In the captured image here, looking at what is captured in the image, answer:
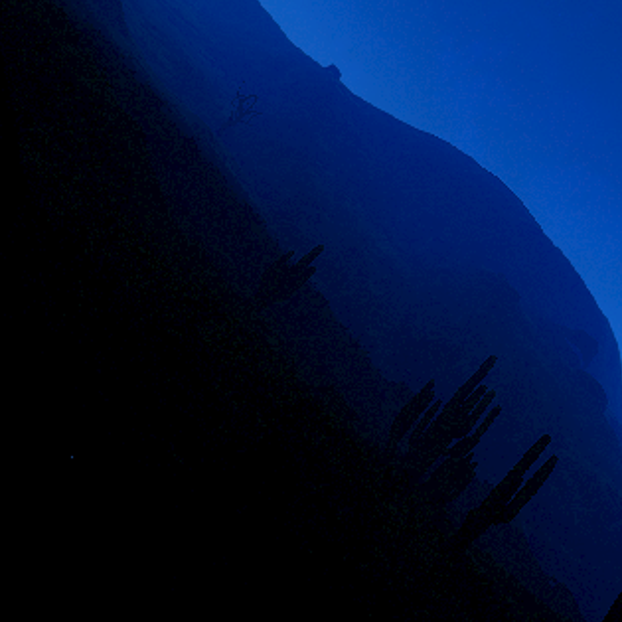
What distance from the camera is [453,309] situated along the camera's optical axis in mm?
65893

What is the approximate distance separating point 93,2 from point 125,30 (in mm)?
5974

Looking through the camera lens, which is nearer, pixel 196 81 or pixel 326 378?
pixel 326 378

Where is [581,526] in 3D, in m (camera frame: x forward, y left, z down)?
(48.64, -20.67, 16.29)

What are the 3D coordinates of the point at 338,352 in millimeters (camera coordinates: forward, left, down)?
(37608, -1750, 2309)

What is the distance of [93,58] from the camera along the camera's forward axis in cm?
2563

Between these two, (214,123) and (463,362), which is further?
(214,123)

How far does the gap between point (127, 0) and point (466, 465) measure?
71.3 meters

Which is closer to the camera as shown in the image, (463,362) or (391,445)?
(391,445)

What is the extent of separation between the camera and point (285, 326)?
34.2m

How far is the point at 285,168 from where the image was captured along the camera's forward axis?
6984 centimetres

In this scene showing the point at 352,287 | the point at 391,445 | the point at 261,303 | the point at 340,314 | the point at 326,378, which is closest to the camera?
the point at 391,445

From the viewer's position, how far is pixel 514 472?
15.3m

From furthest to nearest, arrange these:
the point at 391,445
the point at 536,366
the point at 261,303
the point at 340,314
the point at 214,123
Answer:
the point at 214,123 → the point at 536,366 → the point at 340,314 → the point at 261,303 → the point at 391,445

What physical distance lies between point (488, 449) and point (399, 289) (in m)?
19.4

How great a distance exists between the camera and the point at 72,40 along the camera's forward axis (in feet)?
67.2

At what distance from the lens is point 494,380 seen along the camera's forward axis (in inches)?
2301

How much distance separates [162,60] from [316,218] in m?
26.0

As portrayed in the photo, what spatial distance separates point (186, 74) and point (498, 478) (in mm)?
55027

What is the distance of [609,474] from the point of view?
5843 cm

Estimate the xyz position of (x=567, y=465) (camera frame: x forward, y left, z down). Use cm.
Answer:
(5267, -2146, 1282)

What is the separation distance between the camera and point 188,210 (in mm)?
31377

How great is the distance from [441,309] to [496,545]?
35.9 metres
